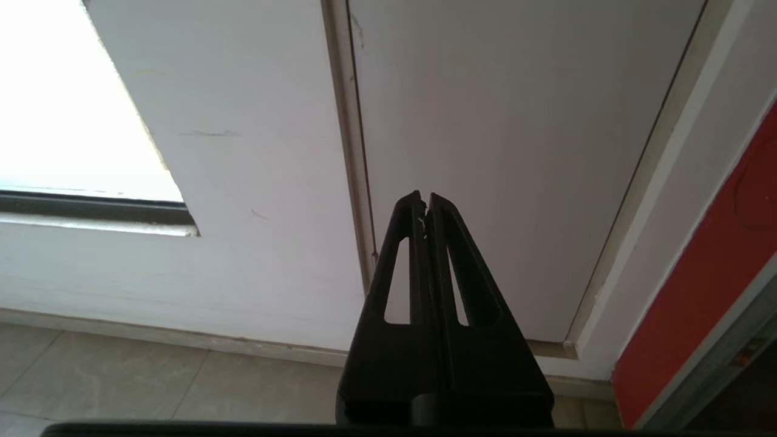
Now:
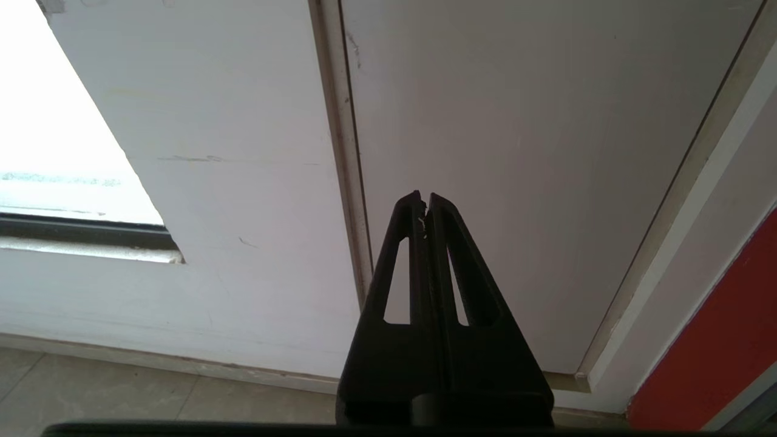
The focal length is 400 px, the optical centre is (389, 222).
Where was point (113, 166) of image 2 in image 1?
[134, 145]
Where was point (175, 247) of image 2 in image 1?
[191, 222]
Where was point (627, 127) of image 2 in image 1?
[602, 100]
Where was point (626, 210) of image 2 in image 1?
[603, 179]
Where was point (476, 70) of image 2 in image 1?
[466, 49]
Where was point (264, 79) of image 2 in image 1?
[278, 59]
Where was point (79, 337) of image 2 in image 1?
[96, 314]
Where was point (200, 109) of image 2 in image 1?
[219, 87]
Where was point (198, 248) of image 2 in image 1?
[214, 221]
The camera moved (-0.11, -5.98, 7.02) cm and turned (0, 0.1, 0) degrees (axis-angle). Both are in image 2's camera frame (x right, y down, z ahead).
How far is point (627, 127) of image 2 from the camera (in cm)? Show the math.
Same point in image 1: (602, 100)
Lens distortion: small
With the camera's turn undone = (602, 100) rotated by (0, -0.1, 0) degrees = (601, 100)
Disparity in y = 100 - 127 = -27 px
Pixels from centre = 100 - 222 = -122 px
Depth = (focal length × move down - pixels from centre × move ahead) / disparity = (400 × (-5.98) - (-122) × 7.02) / (-27) = (-2392 - (-856.44)) / (-27) = -1535.56 / (-27) = 56.9 cm
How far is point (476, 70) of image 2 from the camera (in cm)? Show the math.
Same point in image 1: (466, 49)
Lens distortion: small
With the camera's turn undone = (466, 49) rotated by (0, -0.1, 0) degrees = (465, 49)
Disparity in y = 49 - 70 = -21 px
Pixels from centre = 49 - 222 = -173 px
Depth = (focal length × move down - pixels from centre × move ahead) / disparity = (400 × (-5.98) - (-173) × 7.02) / (-21) = (-2392 - (-1214.46)) / (-21) = -1177.54 / (-21) = 56.1 cm
